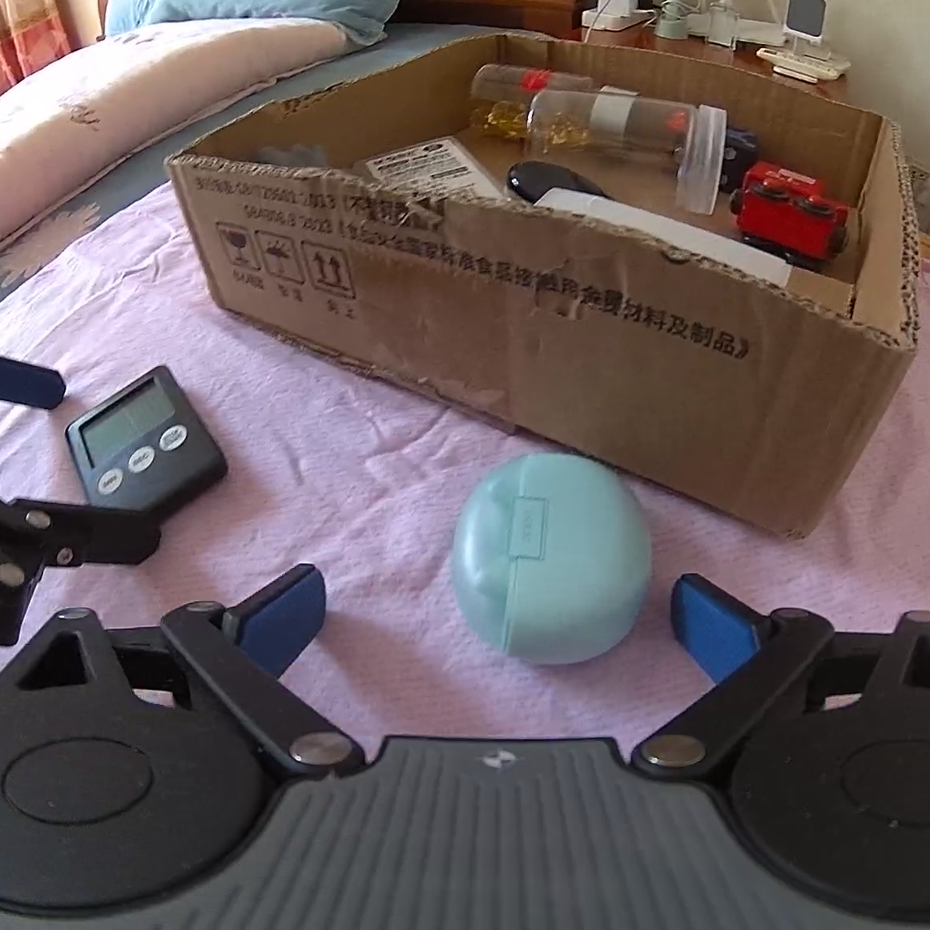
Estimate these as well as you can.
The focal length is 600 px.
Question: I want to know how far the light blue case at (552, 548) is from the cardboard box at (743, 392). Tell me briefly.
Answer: Roughly 5.8 centimetres in a straight line.

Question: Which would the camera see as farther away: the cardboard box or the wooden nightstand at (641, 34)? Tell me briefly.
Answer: Looks like the wooden nightstand.

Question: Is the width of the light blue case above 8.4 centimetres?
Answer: nope

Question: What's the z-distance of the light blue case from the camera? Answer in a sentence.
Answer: It's roughly 12.4 centimetres from the lens.

